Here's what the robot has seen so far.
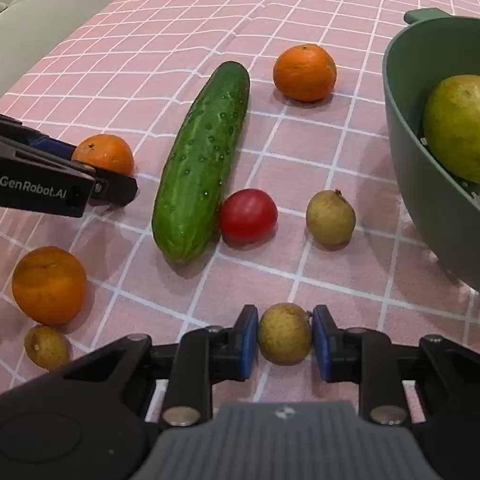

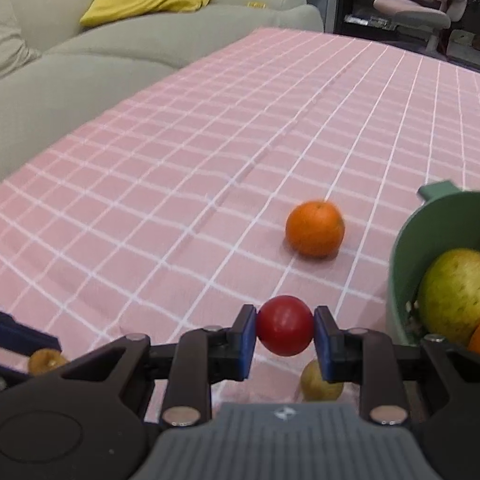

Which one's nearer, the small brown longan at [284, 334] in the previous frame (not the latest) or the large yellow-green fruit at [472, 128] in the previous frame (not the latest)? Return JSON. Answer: {"answer": "small brown longan"}
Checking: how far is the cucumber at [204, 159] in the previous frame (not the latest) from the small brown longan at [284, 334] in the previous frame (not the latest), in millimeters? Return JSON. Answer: {"answer_mm": 102}
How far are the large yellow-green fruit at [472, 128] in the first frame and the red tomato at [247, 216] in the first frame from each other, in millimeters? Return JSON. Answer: {"answer_mm": 131}
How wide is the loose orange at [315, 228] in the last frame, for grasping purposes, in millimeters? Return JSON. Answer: {"answer_mm": 47}
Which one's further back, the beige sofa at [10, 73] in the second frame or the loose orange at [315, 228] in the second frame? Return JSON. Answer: {"answer": "beige sofa"}
